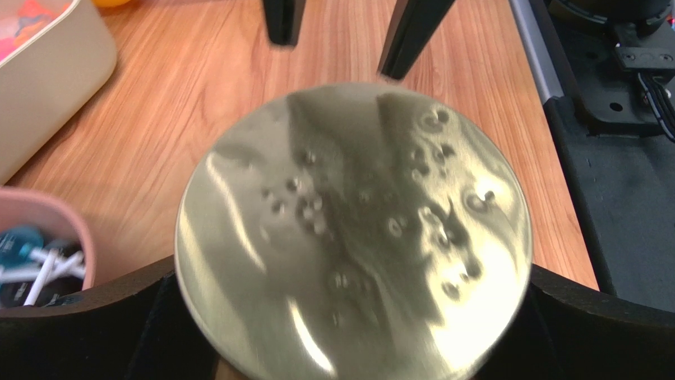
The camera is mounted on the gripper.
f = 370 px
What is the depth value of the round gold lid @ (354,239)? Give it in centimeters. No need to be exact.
About 8 cm.
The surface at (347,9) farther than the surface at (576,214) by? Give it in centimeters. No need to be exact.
About 9 cm.
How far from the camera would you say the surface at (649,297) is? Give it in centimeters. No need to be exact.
About 14 cm.
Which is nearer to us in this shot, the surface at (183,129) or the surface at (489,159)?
The surface at (489,159).
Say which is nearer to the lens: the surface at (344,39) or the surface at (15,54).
The surface at (15,54).
